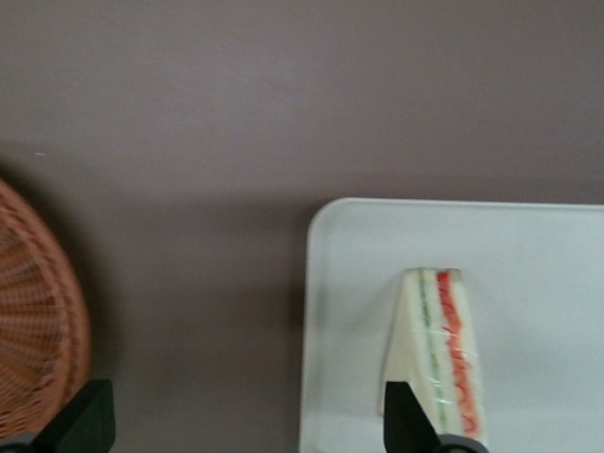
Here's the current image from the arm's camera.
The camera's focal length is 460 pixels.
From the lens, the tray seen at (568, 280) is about 41cm away.
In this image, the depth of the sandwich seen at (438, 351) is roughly 34cm.
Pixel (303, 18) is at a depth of 36cm.
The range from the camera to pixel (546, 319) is 41cm.
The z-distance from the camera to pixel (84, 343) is 33cm.
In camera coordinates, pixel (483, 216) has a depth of 39cm.
